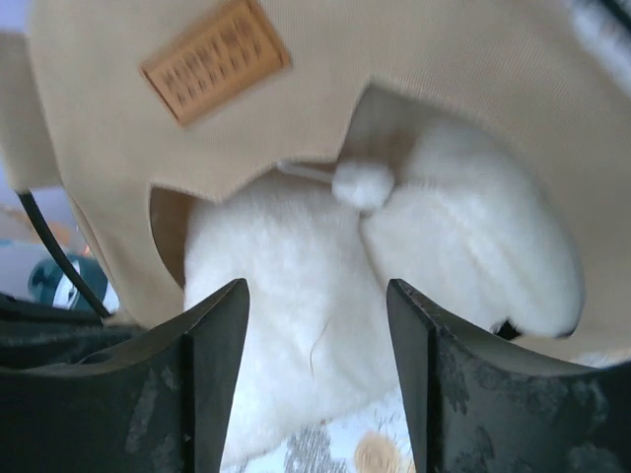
[INFO] the spot at pixel x=36, y=169 observed depth: 19.5 cm.
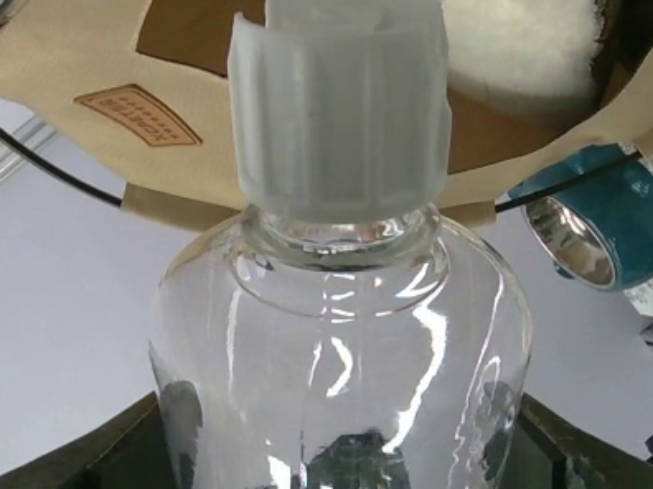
[INFO] the spot at pixel x=398, y=453 observed depth: 10.4 cm.
